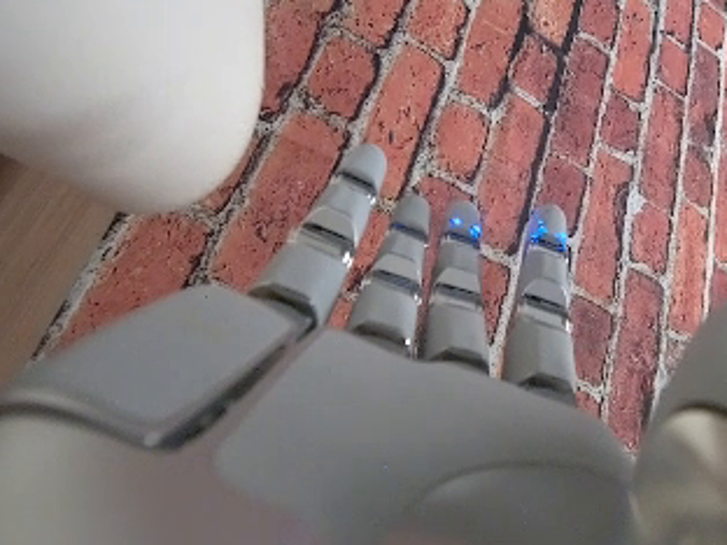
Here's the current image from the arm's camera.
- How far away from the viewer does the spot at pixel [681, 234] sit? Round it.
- around 24 inches
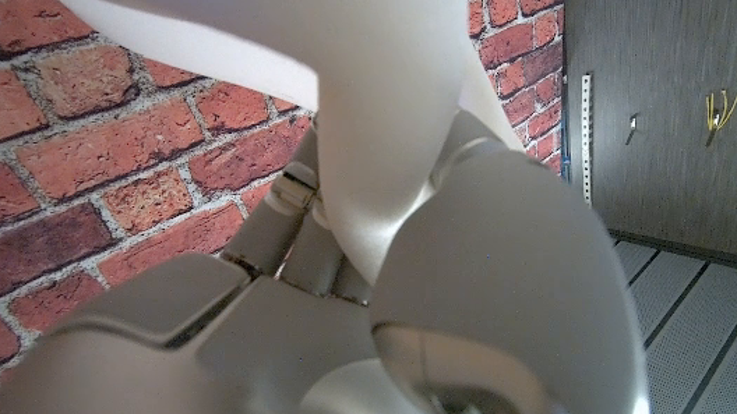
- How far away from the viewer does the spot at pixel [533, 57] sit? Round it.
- around 29 inches
